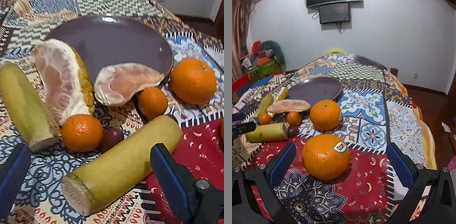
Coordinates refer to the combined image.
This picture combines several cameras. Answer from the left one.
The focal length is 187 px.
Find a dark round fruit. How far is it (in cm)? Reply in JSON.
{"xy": [111, 138], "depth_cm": 16.2}
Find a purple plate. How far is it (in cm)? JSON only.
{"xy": [108, 43], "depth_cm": 28.6}
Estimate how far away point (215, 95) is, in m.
0.22
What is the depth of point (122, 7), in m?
0.48
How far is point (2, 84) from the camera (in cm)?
18.1
